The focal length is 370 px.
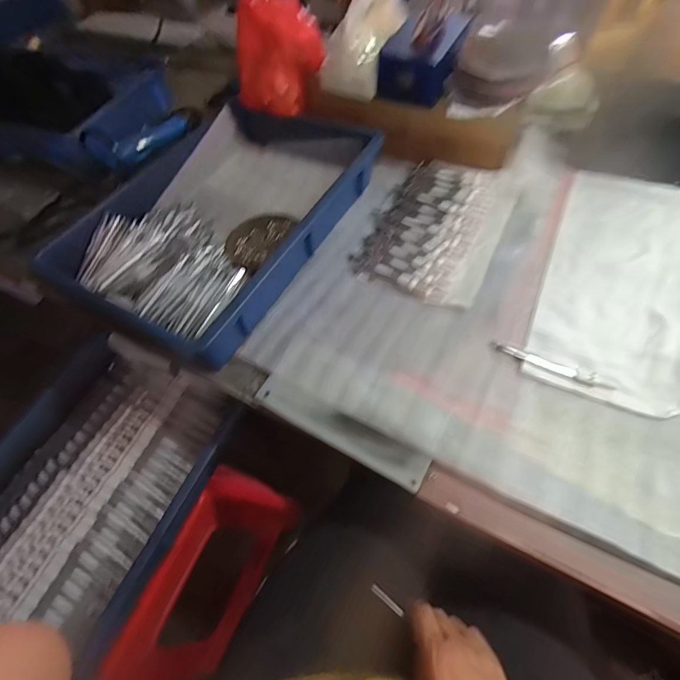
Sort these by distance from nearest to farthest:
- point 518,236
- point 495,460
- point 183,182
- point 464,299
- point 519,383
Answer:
1. point 495,460
2. point 519,383
3. point 464,299
4. point 518,236
5. point 183,182

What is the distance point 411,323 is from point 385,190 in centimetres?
25.0

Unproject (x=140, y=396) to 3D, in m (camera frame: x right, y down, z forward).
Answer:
(-0.297, 0.085, 0.544)

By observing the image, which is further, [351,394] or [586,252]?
[586,252]

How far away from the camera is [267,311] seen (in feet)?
1.542

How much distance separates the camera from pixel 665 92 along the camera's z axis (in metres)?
0.570

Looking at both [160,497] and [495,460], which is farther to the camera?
[160,497]

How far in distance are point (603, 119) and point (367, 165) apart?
394mm

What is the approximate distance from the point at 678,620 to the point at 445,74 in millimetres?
644

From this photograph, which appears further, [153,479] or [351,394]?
[153,479]

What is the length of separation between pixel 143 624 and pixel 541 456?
0.521m

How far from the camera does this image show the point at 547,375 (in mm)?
403

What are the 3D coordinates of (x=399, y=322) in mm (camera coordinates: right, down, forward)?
(73, -21, 448)

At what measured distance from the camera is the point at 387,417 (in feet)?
1.252

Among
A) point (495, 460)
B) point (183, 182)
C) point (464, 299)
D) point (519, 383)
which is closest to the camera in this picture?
point (495, 460)

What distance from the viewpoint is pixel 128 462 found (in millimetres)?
495

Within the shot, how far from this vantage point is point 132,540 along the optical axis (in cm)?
46.3

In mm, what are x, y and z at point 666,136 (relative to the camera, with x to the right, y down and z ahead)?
(506, -315, 566)

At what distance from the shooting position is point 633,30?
1.952 feet

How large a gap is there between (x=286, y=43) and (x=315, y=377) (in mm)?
492

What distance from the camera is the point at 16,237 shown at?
55.1 centimetres

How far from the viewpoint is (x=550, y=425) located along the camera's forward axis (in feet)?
1.217

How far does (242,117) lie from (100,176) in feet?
0.843
